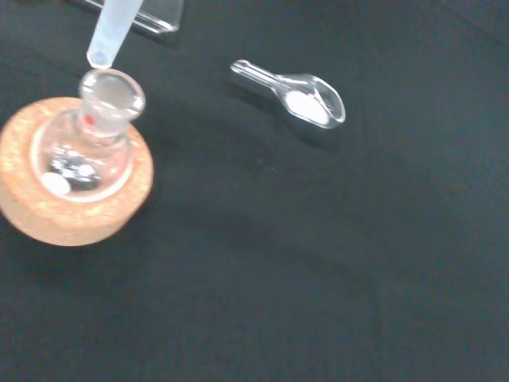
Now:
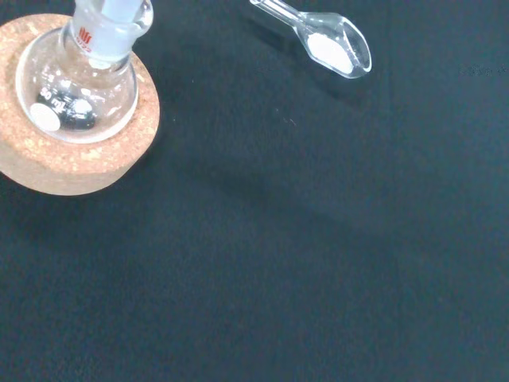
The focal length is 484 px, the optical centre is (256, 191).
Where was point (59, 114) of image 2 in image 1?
[67, 179]
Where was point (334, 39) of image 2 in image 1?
[309, 95]
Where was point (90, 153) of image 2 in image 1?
[92, 210]
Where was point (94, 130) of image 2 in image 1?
[96, 190]
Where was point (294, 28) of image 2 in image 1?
[273, 89]
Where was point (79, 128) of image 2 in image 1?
[84, 189]
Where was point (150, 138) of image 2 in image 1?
[144, 193]
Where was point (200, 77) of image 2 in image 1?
[189, 137]
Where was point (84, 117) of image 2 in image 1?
[88, 180]
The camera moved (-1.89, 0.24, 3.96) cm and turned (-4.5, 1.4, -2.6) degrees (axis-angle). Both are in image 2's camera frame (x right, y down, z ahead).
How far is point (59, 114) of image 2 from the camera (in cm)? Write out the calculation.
Match in image 1: (67, 179)
Lens distortion: small
With the camera's turn undone = (67, 179) rotated by (4.5, -1.4, 2.6) degrees = (54, 132)
Disparity in y = 132 - 114 = 18 px
Pixels from centre = 132 - 191 = -59 px
Depth = (focal length * move down - pixels from centre * move ahead) / disparity = (484 * 0.24 - (-59) * 3.96) / 18 = (116.16 - (-233.64)) / 18 = 349.8 / 18 = 19.4 cm
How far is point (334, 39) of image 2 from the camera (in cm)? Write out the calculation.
Match in image 1: (309, 95)
Lens distortion: small
With the camera's turn undone = (309, 95) rotated by (4.5, -1.4, 2.6) degrees = (303, 57)
Disparity in x = 303 - 334 = -31 px
Pixels from centre = 303 - 256 = 47 px
Depth = (focal length * move right - pixels from centre * move ahead) / disparity = (484 * (-1.89) - 47 * 3.96) / (-31) = (-914.76 - 186.12) / (-31) = -1100.88 / (-31) = 35.5 cm
